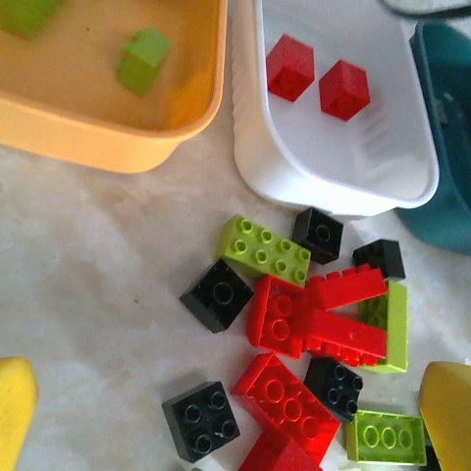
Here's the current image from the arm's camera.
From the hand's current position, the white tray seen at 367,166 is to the right.
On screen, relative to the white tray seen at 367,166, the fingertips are lower.
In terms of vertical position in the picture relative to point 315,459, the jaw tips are further up.
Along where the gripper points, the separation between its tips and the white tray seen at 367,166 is 28.2 centimetres.
